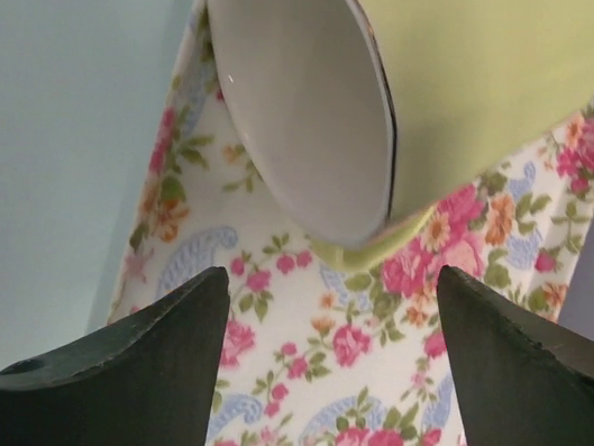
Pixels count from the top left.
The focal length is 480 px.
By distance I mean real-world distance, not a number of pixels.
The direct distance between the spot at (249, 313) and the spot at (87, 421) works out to 11.4 centimetres.
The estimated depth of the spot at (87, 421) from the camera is 6.6 centimetres.
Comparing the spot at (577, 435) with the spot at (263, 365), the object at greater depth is the spot at (263, 365).
